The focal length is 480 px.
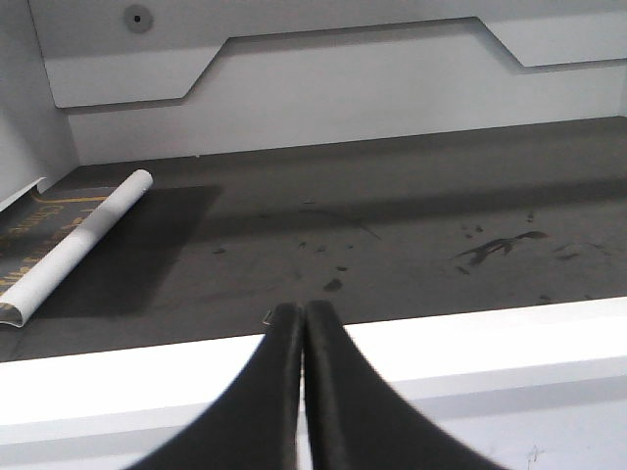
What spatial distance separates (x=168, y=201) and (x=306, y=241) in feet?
0.964

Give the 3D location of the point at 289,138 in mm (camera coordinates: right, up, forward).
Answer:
(-27, 170, 1065)

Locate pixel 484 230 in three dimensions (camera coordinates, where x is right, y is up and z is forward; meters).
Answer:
(0.223, -0.019, 0.586)

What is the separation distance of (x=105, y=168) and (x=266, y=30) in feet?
1.454

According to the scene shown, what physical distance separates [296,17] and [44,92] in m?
0.515

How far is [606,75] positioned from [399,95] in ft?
1.497

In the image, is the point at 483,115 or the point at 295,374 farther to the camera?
the point at 483,115

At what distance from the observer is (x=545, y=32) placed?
0.995 metres

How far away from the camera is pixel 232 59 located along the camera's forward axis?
0.992 meters

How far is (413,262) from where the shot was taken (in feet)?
1.708

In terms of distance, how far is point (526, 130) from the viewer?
3.360ft

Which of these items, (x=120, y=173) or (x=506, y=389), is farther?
(x=120, y=173)

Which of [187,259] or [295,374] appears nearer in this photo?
[295,374]

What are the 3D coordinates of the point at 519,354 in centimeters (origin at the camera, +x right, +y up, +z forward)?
(15.9, -10.3, 35.3)

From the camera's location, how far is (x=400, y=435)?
6.4cm

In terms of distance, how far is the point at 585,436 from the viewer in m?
0.381

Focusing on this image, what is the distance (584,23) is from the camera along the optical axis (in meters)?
0.992

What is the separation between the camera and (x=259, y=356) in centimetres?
8.9

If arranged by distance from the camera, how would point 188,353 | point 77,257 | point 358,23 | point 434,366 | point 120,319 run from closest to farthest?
point 434,366, point 188,353, point 120,319, point 77,257, point 358,23

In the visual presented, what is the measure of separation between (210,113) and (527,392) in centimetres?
84.4

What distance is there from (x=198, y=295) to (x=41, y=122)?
0.636 meters

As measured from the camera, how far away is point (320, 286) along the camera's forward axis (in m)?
0.489

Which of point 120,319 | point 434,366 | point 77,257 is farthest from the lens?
point 77,257
